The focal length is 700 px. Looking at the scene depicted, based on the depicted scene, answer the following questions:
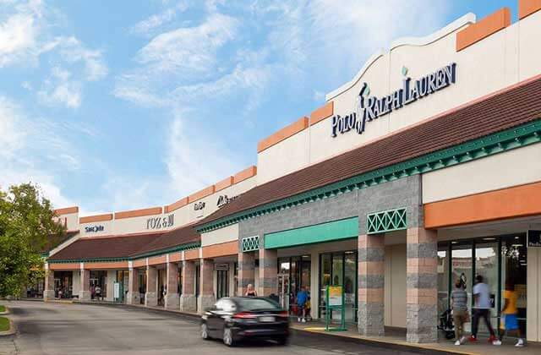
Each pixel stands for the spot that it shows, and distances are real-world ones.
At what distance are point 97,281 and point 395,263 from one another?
48.9 m

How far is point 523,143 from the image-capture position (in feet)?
49.9

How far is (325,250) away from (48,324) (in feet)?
39.5

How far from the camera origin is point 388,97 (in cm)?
2456

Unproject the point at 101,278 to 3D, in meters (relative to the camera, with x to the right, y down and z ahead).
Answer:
(-16.65, 9.92, 69.06)

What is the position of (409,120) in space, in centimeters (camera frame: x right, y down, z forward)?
(460, -189, 2323)

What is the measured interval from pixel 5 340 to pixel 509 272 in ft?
49.4

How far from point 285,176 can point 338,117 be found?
6145 mm

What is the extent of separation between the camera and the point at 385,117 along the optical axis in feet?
81.4

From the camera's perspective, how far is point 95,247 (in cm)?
6712

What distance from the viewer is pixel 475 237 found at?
2108 centimetres

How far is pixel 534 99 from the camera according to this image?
16.1m

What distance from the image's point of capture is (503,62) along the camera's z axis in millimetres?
19000

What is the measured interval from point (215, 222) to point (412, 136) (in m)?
17.1

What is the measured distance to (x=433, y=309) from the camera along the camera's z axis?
18.8 m

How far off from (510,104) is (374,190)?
17.9 feet

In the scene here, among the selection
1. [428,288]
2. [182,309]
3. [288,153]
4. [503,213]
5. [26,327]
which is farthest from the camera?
[182,309]

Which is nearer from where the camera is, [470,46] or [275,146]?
[470,46]

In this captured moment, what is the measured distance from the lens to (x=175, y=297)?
157 ft

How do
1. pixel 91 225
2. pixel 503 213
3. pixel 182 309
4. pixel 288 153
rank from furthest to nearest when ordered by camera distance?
pixel 91 225 > pixel 182 309 > pixel 288 153 > pixel 503 213

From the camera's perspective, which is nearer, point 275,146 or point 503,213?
point 503,213

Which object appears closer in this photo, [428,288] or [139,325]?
[428,288]

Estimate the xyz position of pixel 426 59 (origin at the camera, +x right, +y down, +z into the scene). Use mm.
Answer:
(4992, -3775, 22500)
